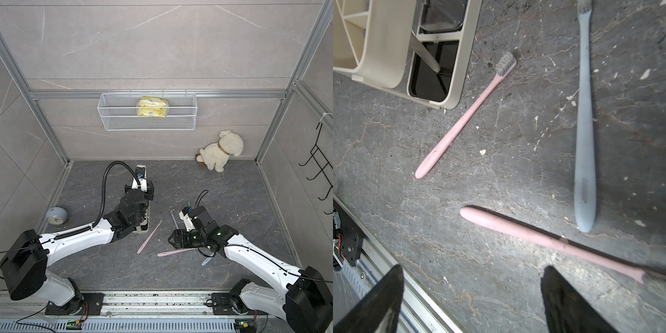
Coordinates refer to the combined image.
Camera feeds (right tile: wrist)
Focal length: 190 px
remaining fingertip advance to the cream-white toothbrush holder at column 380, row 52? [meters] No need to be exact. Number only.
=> 0.10
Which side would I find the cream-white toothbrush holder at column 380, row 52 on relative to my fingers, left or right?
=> left
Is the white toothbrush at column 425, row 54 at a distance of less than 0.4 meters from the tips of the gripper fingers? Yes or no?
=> Yes
